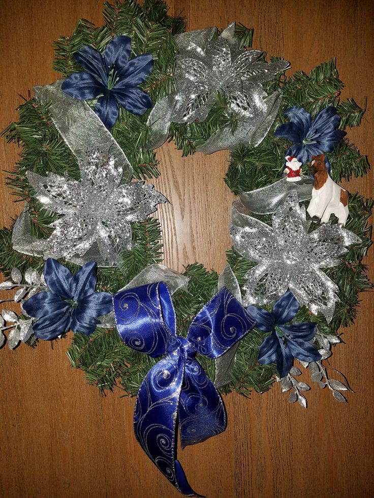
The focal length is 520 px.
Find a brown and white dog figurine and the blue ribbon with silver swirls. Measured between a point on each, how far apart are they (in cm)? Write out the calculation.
Brown and white dog figurine: pixel (326, 194), depth ≈ 75.3 cm
Blue ribbon with silver swirls: pixel (177, 370), depth ≈ 74.2 cm
Difference in the image plane ≈ 33.1 cm
Depth difference = 75.3 − 74.2 = 1.1 cm
Distance = √(difference in the image plane² + depth difference²) = √(33.1² + 1.1²) = 33.1 cm
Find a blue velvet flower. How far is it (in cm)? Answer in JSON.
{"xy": [111, 79], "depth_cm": 74.7}
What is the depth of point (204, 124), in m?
0.769
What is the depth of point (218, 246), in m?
0.849
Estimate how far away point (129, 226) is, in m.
0.757
